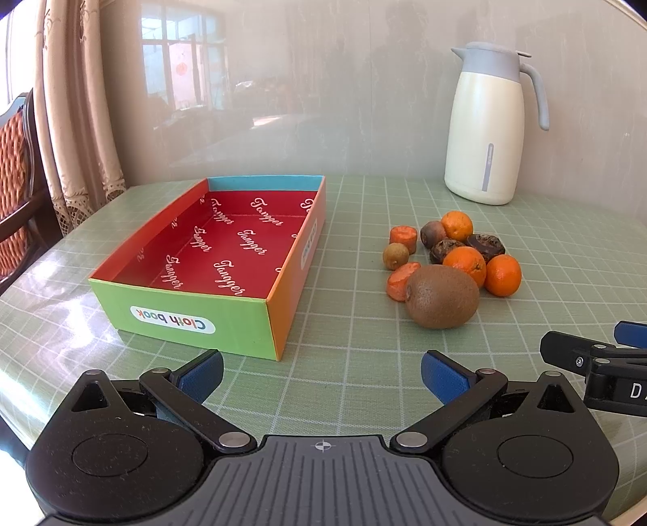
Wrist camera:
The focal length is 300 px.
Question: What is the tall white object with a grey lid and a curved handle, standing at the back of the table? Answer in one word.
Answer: Jug

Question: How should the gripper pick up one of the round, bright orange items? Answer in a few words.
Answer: Gently, without squeezing hard

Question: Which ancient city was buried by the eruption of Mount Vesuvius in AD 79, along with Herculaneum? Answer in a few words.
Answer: Pompeii

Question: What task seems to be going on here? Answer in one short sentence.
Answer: The gripper seems about to sort the pile of produce, perhaps into the open box.

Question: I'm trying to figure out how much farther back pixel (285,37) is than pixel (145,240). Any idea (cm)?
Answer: roughly 15.3 centimetres

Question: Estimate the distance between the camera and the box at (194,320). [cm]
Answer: roughly 19.3 centimetres

